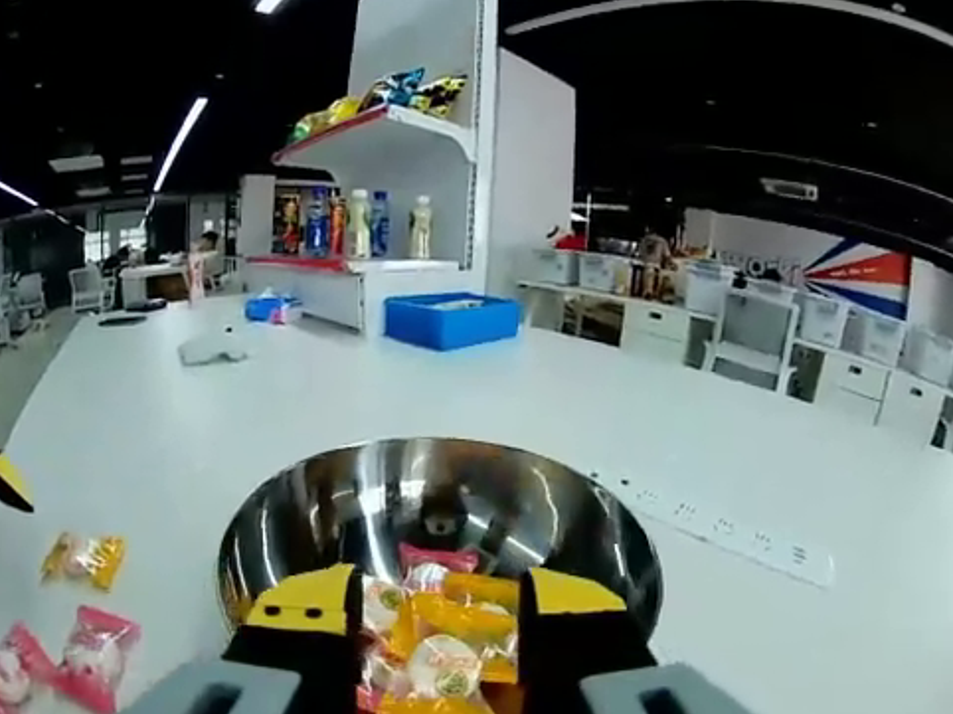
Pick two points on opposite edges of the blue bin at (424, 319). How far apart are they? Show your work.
Physical size ≈ 31.1 cm
Opposite edges: (386, 321), (519, 321)
Size in the image = 519 − 386 = 133 px
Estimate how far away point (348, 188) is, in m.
1.315
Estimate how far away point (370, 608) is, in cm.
18.8
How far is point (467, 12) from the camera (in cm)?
89.3
